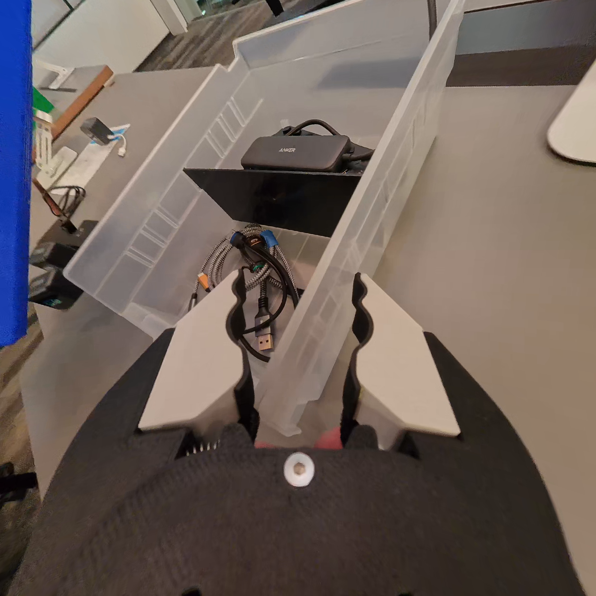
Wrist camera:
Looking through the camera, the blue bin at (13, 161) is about 17.2cm away.
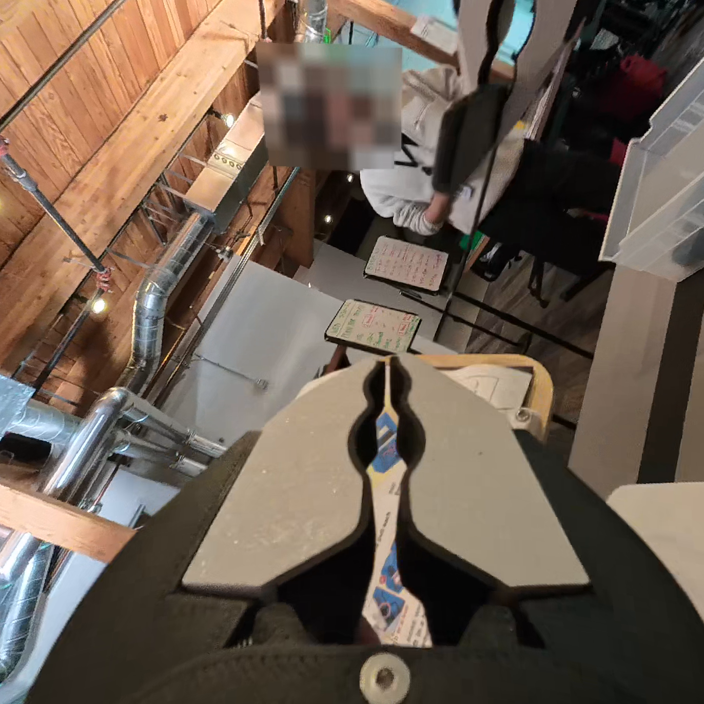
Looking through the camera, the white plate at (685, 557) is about 30.3cm away.
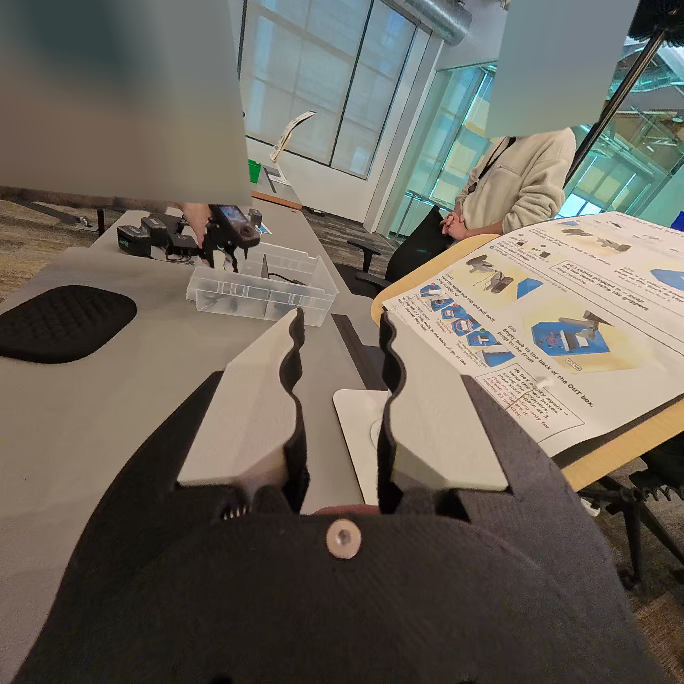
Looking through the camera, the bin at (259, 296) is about 58.6cm away.
